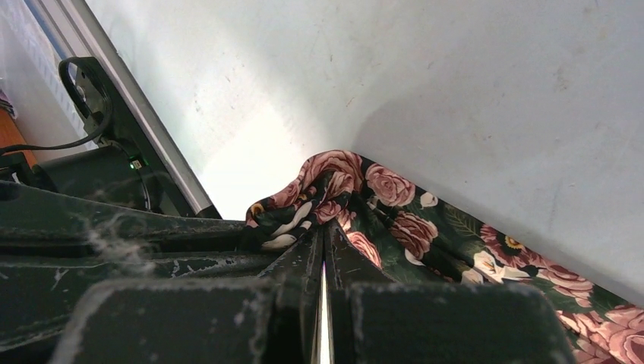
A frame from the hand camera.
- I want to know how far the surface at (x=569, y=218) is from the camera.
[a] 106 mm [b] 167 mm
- a
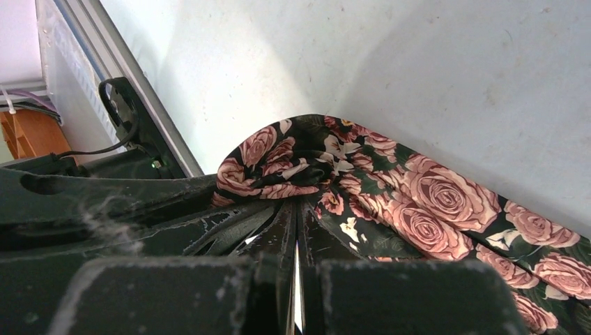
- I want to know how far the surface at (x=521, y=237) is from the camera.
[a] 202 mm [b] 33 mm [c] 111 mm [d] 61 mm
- c
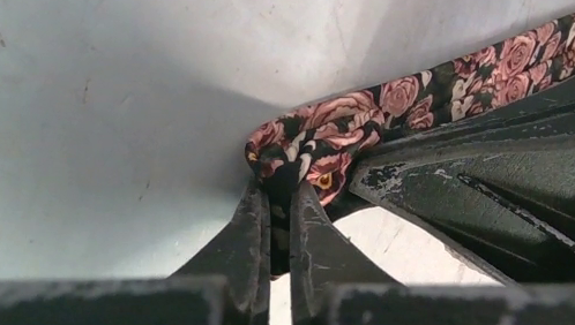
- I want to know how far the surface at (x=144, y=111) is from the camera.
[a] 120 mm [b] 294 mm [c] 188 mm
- a
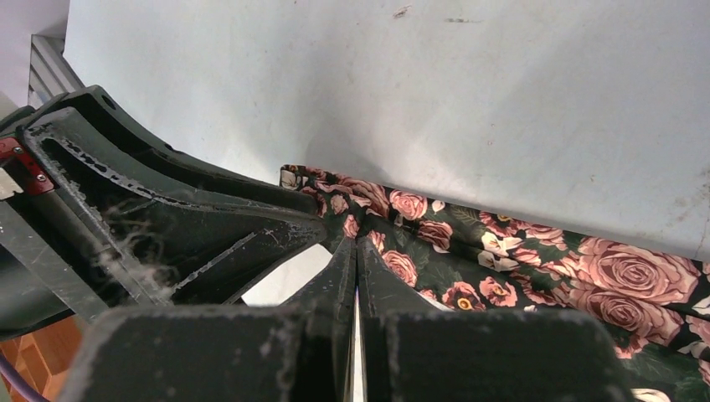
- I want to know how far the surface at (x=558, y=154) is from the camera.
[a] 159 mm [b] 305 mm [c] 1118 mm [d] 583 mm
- a
